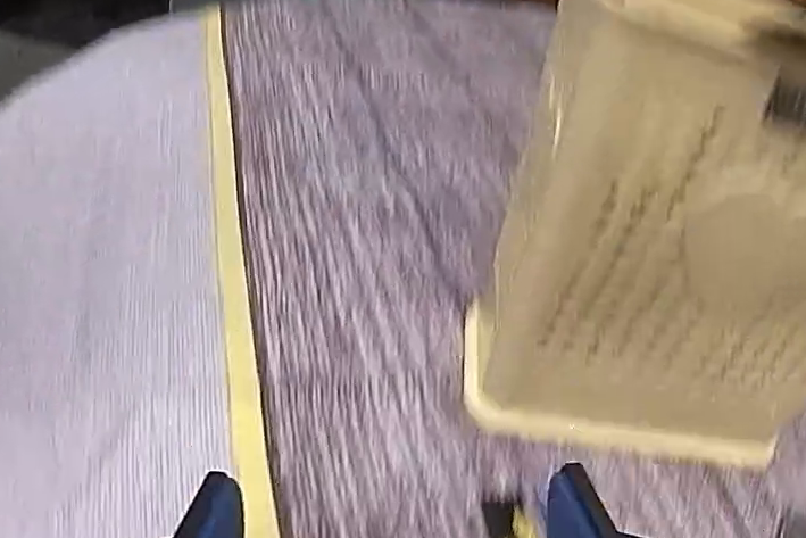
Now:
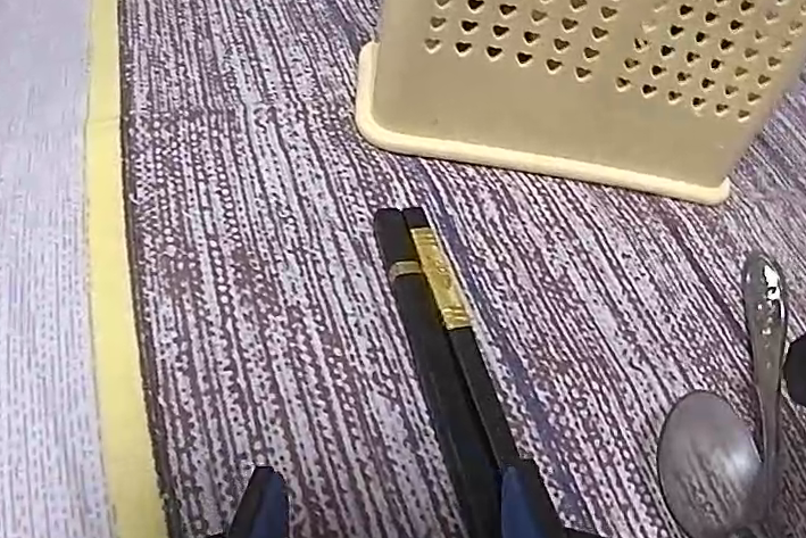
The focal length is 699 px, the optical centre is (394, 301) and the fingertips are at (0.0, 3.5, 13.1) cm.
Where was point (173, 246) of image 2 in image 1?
[315, 518]
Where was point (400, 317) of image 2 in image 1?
out of view
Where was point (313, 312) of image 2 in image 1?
out of view
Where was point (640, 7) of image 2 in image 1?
[719, 323]
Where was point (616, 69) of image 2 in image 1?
[692, 367]
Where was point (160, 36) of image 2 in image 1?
[286, 287]
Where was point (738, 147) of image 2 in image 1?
[786, 412]
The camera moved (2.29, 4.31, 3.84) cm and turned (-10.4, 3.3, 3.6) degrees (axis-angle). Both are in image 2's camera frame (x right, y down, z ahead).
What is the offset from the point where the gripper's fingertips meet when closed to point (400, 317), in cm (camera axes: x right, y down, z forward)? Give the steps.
Match in image 1: out of view, so can't triangulate
Depth by eye ≈ 16.5 cm
Right of the camera = (x - centre x) * depth / focal length = (400 - 394) * 16.5 / 699 = 0.1 cm
Down from the camera = (y - centre y) * depth / focal length = (317 - 301) * 16.5 / 699 = 0.4 cm
Offset = (right, down, depth) - fingertips = (0.1, 0.4, 16.5) - (0.0, 3.5, 13.1) = (0.1, -3.1, 3.4) cm
Is that point where the fingertips would close? no
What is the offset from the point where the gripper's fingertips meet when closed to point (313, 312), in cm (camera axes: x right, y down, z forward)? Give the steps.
Match in image 1: out of view, so can't triangulate
Depth by eye ≈ 16.4 cm
Right of the camera = (x - centre x) * depth / focal length = (313 - 394) * 16.4 / 699 = -1.9 cm
Down from the camera = (y - centre y) * depth / focal length = (312 - 301) * 16.4 / 699 = 0.3 cm
Offset = (right, down, depth) - fingertips = (-1.9, 0.3, 16.4) - (0.0, 3.5, 13.1) = (-1.9, -3.2, 3.3) cm
Is that point where the fingertips would close? no
